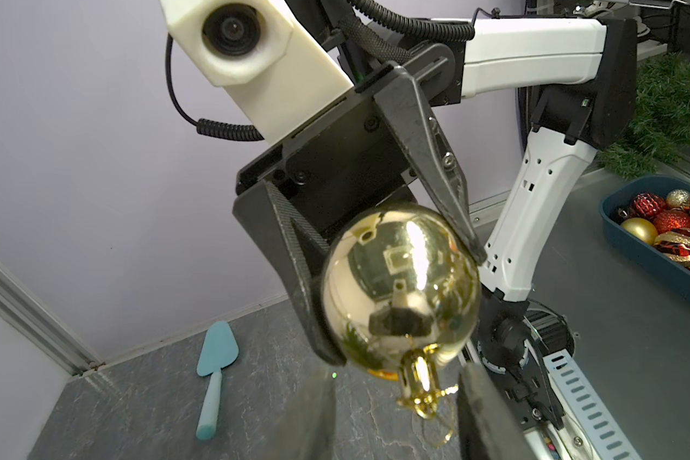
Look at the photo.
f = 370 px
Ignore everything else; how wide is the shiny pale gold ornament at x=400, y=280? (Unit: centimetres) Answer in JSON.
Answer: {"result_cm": 4.8}
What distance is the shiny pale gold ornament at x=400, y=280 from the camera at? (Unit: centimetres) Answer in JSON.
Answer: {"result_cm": 10.5}
